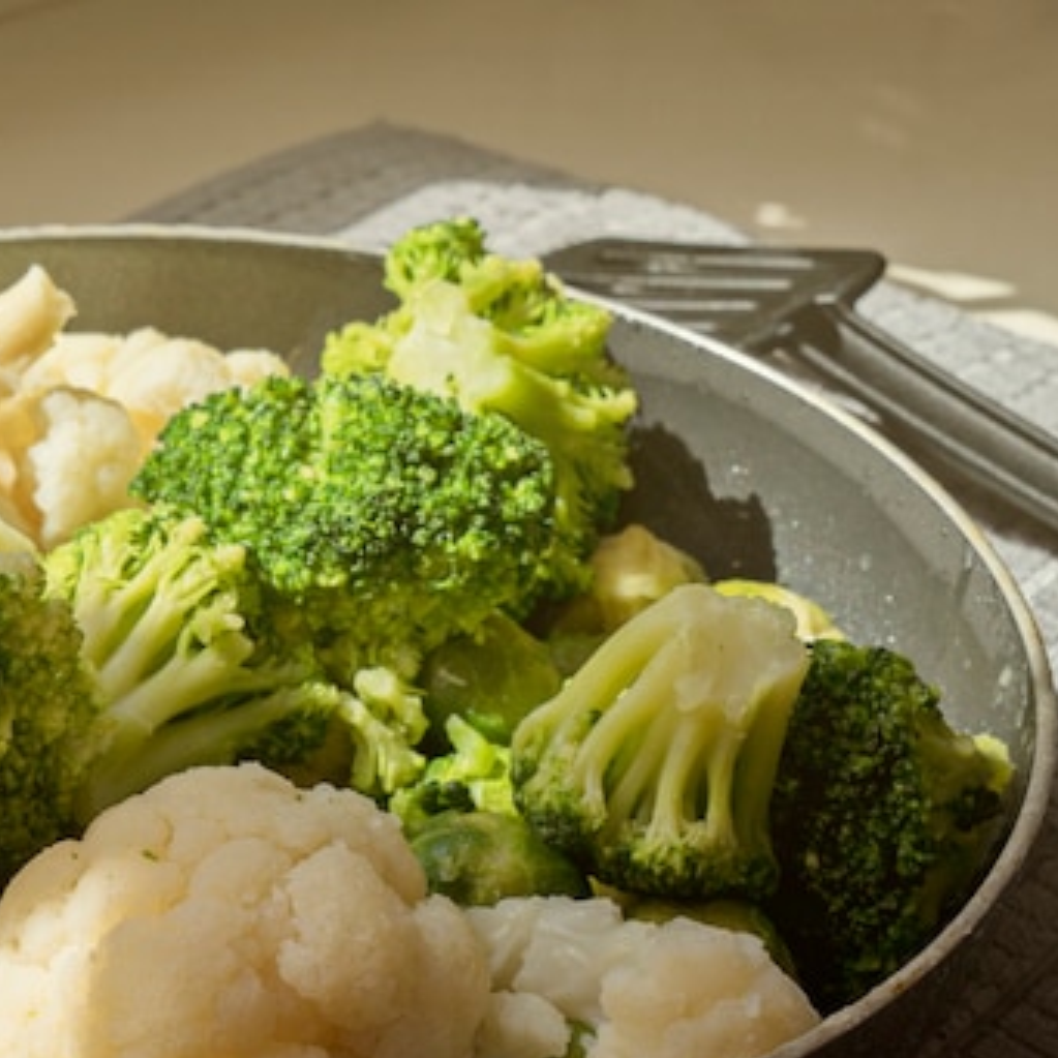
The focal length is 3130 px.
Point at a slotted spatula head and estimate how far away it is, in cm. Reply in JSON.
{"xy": [718, 280], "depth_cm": 64.4}
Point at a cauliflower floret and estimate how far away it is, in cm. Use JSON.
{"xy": [224, 981], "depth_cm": 43.0}
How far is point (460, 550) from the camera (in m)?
0.504
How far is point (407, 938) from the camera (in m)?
0.438
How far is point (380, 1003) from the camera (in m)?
0.432
